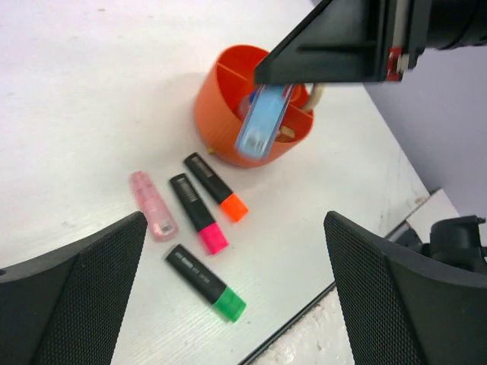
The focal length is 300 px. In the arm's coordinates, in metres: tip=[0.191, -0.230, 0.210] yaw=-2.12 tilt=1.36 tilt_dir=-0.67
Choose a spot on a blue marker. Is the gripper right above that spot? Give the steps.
Blue marker: pixel (266, 113)
Spot straight below the gripper: (145, 290)
Gap right in the picture ≈ 0.025 m
Gap up in the picture ≈ 0.091 m
Picture right, in the arm's axes = (cos(yaw), sin(yaw)) = (cos(-2.12), sin(-2.12)) = (-0.522, -0.853)
Picture up, in the arm's axes = (-sin(yaw), cos(yaw)) = (0.853, -0.522)
Move = gap right × picture right + gap up × picture up = 0.025 × (-0.522, -0.853) + 0.091 × (0.853, -0.522) = (0.065, -0.069) m
New position = tip + move = (0.191, -0.230) + (0.065, -0.069) = (0.256, -0.299) m
Distance to move = √(0.065² + (-0.069)²) = 0.095 m
Lined up (within 0.02 m)? 0.095 ≥ 0.02, so no
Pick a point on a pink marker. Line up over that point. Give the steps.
Pink marker: pixel (163, 227)
Spot straight below the gripper: (145, 290)
Gap right in the picture ≈ 0.006 m
Gap up in the picture ≈ 0.065 m
Picture right, in the arm's axes = (cos(yaw), sin(yaw)) = (cos(-2.12), sin(-2.12)) = (-0.522, -0.853)
Picture up, in the arm's axes = (-sin(yaw), cos(yaw)) = (0.853, -0.522)
Move = gap right × picture right + gap up × picture up = 0.006 × (-0.522, -0.853) + 0.065 × (0.853, -0.522) = (0.052, -0.039) m
New position = tip + move = (0.191, -0.230) + (0.052, -0.039) = (0.243, -0.269) m
Distance to move = √(0.052² + (-0.039)²) = 0.065 m
Lined up already (within 0.02 m)? 0.065 ≥ 0.02, so no
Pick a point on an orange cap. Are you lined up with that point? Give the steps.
Orange cap: pixel (232, 205)
Spot straight below the gripper: (145, 290)
Gap right in the picture ≈ 0.089 m
Gap up in the picture ≈ 0.107 m
Picture right, in the arm's axes = (cos(yaw), sin(yaw)) = (cos(-2.12), sin(-2.12)) = (-0.522, -0.853)
Picture up, in the arm's axes = (-sin(yaw), cos(yaw)) = (0.853, -0.522)
Move = gap right × picture right + gap up × picture up = 0.089 × (-0.522, -0.853) + 0.107 × (0.853, -0.522) = (0.045, -0.132) m
New position = tip + move = (0.191, -0.230) + (0.045, -0.132) = (0.236, -0.362) m
Distance to move = √(0.045² + (-0.132)²) = 0.139 m
Lined up (within 0.02 m)? 0.139 ≥ 0.02, so no
